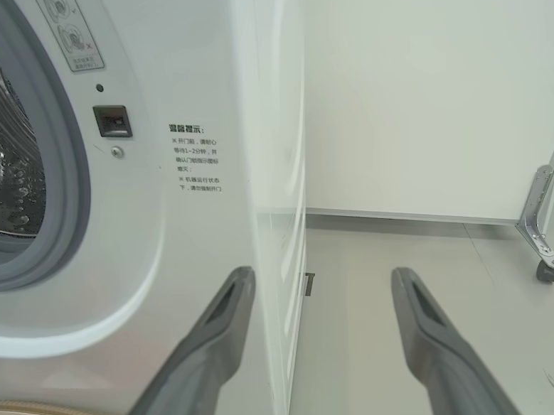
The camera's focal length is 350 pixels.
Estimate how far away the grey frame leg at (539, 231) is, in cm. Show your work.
Physical size ≈ 22.6 cm
Opposite edges: (533, 182), (545, 281)
Apparent size = √((545 - 533)² + (281 - 182)²) = 100 px
Depth = focal length · physical size / apparent size = 350 · 22.6 / 100 = 79.1 cm
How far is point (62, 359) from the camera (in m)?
0.33
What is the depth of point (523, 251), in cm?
84.9
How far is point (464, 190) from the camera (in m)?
0.82
